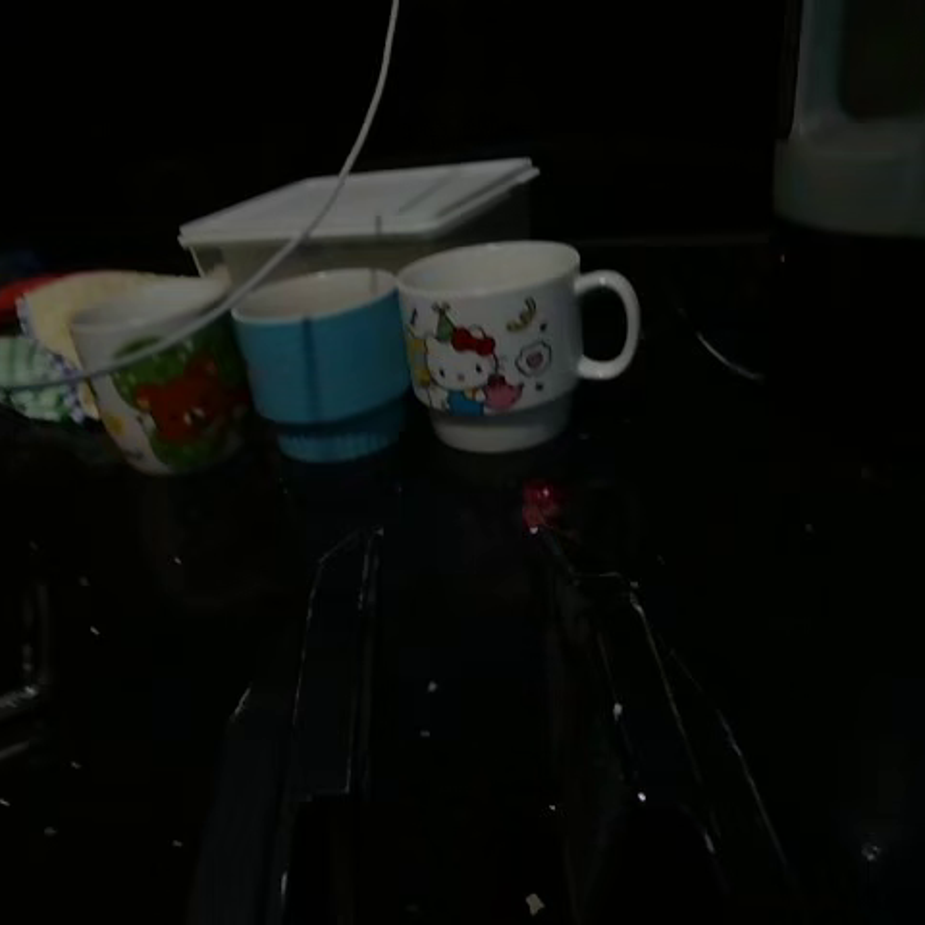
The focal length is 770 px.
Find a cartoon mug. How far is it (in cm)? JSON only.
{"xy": [502, 343], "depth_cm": 33.6}
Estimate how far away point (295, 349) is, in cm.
36.1
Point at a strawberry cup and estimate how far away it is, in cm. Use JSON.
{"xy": [158, 388], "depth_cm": 38.3}
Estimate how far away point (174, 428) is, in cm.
39.6
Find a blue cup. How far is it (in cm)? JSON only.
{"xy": [328, 363], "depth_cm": 36.3}
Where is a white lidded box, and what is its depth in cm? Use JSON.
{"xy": [359, 214], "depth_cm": 42.0}
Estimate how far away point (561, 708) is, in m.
0.083
